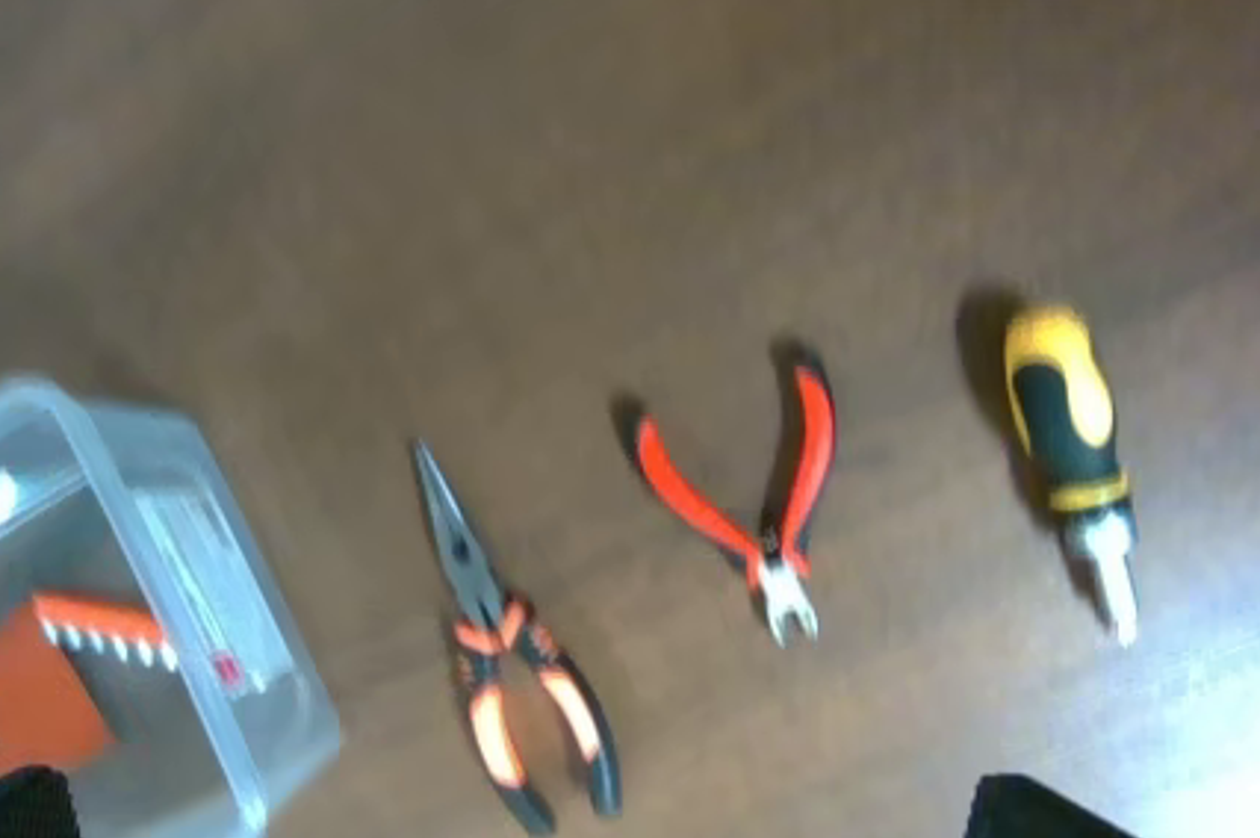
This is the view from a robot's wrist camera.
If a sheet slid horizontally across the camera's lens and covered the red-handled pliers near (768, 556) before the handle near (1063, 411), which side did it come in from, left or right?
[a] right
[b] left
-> b
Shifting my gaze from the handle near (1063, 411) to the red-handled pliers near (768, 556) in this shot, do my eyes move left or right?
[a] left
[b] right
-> a
